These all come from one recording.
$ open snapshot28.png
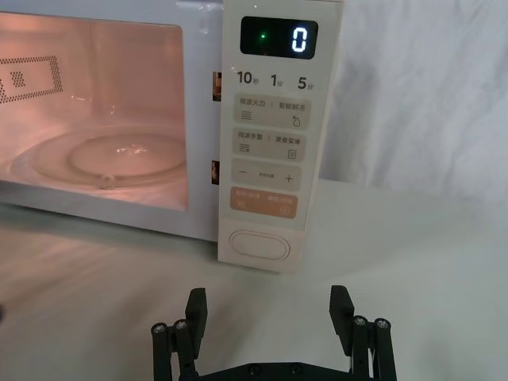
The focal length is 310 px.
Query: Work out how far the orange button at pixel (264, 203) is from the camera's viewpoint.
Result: 27 centimeters
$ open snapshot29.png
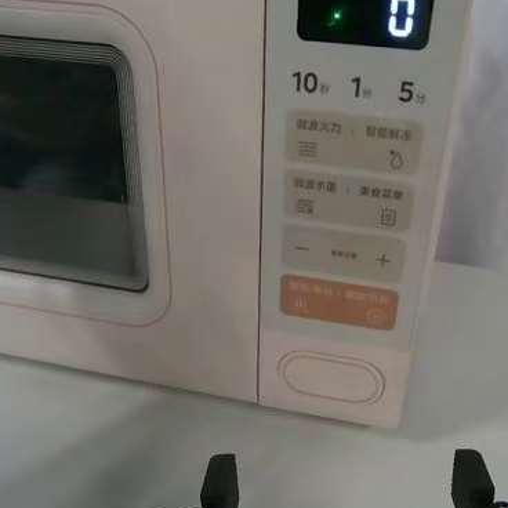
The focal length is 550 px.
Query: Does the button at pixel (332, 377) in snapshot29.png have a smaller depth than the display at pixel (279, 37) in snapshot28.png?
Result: No
